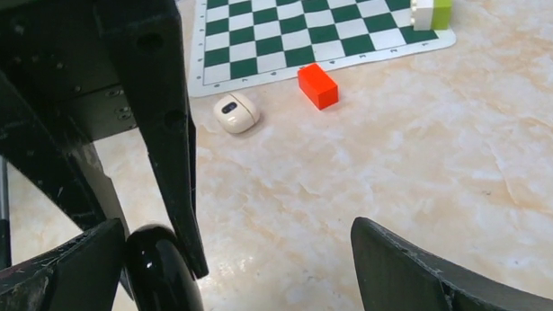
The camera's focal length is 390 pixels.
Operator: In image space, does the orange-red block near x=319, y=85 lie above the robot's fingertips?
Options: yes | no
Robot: yes
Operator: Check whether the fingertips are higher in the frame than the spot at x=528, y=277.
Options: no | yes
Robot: yes
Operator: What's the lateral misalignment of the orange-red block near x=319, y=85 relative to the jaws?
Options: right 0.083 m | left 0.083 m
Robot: right 0.083 m
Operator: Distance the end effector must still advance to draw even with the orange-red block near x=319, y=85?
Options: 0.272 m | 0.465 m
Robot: 0.272 m
